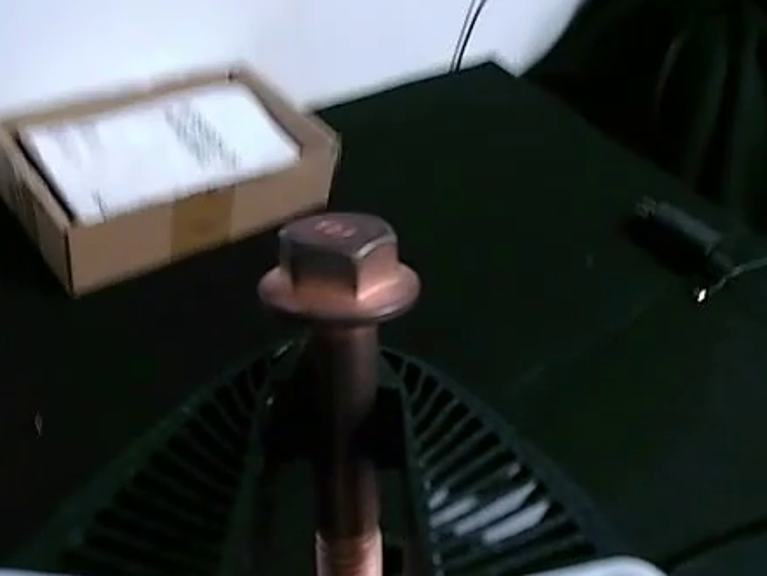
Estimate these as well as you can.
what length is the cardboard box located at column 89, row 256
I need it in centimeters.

I'd guess 17.3 cm.

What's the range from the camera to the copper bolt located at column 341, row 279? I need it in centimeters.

Its depth is about 10.8 cm.

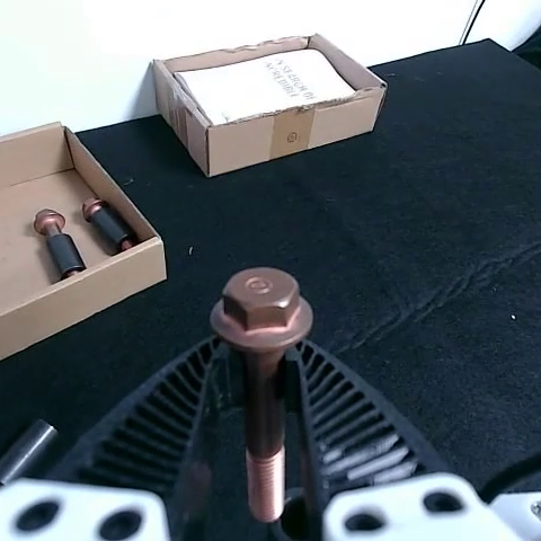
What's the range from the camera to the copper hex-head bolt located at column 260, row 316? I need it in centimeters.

Its depth is about 10.8 cm.

